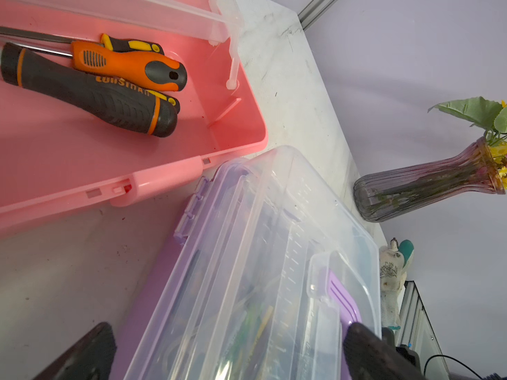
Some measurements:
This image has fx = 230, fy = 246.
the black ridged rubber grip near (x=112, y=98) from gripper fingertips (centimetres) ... 17.9
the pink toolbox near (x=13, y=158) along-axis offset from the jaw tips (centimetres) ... 8.9
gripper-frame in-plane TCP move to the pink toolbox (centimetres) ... 14.8 to the left and 4.3 up
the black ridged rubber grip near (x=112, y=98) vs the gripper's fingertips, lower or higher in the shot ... higher
